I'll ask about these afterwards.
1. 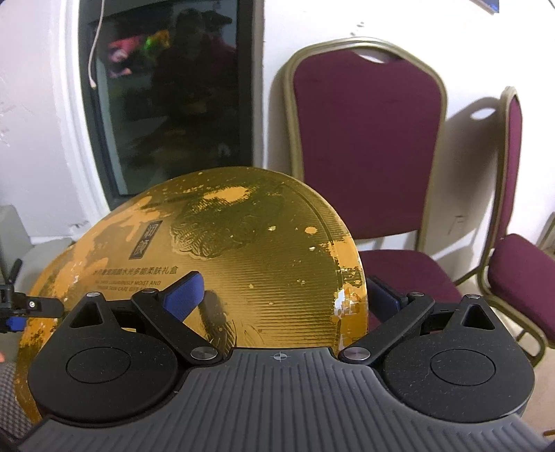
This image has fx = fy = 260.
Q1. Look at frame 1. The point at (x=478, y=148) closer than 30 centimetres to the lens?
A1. nope

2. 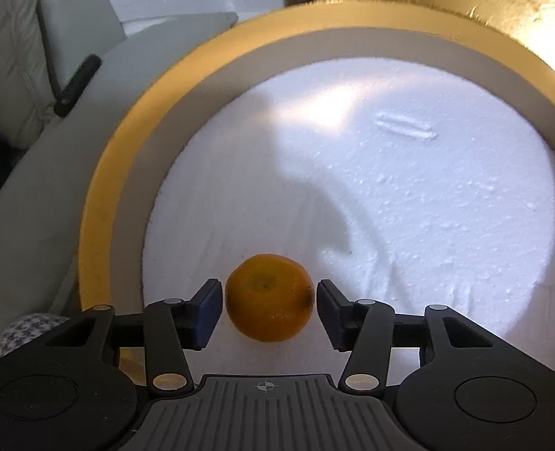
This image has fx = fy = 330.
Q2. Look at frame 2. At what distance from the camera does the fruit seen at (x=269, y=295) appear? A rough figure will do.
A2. 14 centimetres

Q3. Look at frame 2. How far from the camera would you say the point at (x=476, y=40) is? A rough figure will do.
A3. 21 centimetres

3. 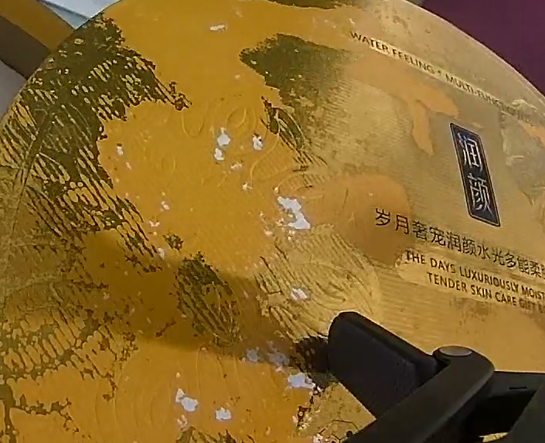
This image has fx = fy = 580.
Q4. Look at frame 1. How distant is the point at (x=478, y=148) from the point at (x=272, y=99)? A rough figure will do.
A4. 62 centimetres

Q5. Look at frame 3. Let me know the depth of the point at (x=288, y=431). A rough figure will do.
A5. 13 centimetres

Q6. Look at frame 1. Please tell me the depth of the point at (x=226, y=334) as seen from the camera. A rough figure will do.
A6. 12 centimetres

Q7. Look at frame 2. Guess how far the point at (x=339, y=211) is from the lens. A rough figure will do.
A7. 22 centimetres

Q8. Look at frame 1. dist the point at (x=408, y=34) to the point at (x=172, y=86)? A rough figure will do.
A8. 56 centimetres

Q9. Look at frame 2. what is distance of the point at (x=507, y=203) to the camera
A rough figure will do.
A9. 20 centimetres

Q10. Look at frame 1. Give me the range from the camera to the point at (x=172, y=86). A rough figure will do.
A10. 53 centimetres

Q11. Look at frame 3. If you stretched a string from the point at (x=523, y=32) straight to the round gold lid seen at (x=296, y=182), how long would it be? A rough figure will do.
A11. 57 centimetres

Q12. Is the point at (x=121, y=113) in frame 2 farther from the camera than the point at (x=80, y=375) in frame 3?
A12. yep

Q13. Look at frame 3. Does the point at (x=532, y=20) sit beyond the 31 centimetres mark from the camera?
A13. yep

